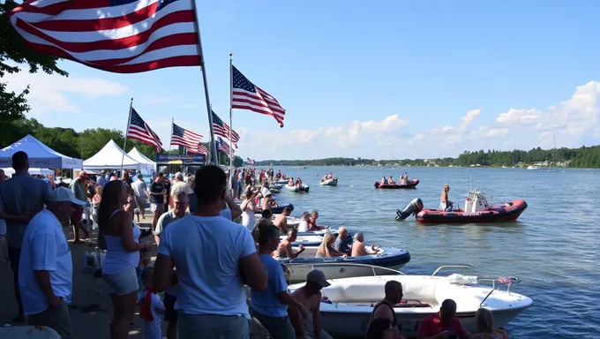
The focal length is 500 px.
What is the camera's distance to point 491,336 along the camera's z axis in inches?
237

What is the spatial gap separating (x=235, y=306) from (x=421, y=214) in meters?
25.7

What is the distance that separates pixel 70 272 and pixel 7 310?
144 inches

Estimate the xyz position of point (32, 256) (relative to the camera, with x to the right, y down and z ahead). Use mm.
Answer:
(-1966, 638, 3652)

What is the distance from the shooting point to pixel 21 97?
1316cm

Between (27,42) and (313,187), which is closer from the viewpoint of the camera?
(27,42)

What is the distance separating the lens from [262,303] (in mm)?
4336

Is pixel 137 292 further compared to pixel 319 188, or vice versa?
pixel 319 188

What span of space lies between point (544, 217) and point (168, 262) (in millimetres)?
35142

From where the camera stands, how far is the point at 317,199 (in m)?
51.0

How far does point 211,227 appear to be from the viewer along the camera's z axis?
109 inches

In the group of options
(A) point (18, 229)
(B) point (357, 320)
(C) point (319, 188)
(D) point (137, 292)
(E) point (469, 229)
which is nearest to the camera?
(D) point (137, 292)

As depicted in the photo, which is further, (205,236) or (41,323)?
(41,323)

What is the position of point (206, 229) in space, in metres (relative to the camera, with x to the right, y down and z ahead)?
(-0.52, 0.33, 2.77)

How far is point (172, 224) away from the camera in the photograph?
9.41 ft

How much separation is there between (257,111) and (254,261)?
35.0ft

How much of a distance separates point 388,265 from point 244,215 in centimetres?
384

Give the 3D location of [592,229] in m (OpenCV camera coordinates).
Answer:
(16.18, 3.30, 27.53)

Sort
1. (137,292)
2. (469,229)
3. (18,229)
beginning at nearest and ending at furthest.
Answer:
(137,292)
(18,229)
(469,229)

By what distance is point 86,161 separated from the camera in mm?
22500

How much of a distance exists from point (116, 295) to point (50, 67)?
957cm

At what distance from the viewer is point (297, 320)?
4305 millimetres

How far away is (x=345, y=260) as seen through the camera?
11.5 m
